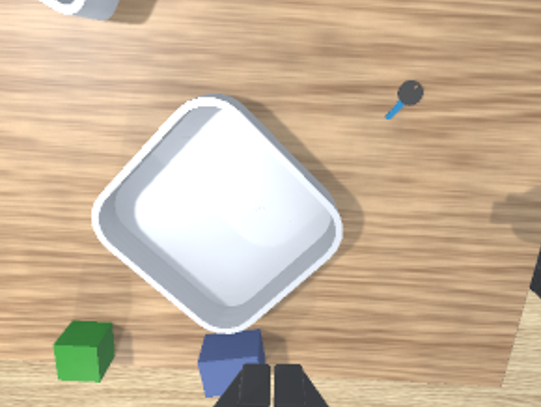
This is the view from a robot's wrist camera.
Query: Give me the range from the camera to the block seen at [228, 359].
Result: 449 mm
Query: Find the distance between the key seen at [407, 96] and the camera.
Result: 409 mm
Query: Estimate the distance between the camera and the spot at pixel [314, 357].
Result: 506 mm
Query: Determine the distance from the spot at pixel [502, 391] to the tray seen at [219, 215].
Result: 1402 mm
